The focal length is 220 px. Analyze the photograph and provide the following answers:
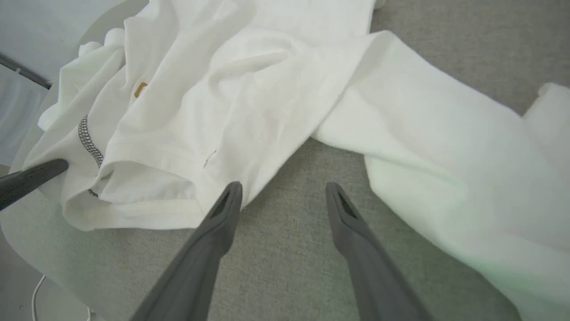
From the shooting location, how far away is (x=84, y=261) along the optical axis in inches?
8.06

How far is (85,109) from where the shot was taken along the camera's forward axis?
199mm

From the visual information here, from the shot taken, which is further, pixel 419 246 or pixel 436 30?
pixel 436 30

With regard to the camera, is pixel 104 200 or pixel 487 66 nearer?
pixel 487 66

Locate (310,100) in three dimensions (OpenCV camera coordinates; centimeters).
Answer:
(1.8, -4.0, 14.8)

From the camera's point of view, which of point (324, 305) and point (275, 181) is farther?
point (275, 181)

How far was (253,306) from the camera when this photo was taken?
0.137 m

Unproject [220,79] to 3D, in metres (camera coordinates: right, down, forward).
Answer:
(-0.052, -0.066, 0.180)

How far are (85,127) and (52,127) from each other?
0.119 feet

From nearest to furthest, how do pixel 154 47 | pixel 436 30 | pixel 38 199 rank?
pixel 436 30
pixel 154 47
pixel 38 199

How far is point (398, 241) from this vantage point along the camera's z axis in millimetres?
123

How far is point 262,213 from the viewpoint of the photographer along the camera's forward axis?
15.1cm

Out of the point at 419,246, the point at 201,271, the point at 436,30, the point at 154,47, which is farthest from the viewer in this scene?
the point at 154,47

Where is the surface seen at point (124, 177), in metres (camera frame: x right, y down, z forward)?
(-0.125, 0.014, 0.171)

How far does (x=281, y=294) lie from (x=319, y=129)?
10.5 centimetres

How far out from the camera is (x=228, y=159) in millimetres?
145

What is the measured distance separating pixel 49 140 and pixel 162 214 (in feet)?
0.427

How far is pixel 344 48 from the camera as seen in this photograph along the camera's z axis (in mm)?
145

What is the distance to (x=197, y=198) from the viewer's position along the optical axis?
155 millimetres

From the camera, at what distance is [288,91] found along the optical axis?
15.2 centimetres

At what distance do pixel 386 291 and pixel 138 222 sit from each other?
18.0cm

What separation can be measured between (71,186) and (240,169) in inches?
6.08

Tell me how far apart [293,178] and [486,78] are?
0.448ft
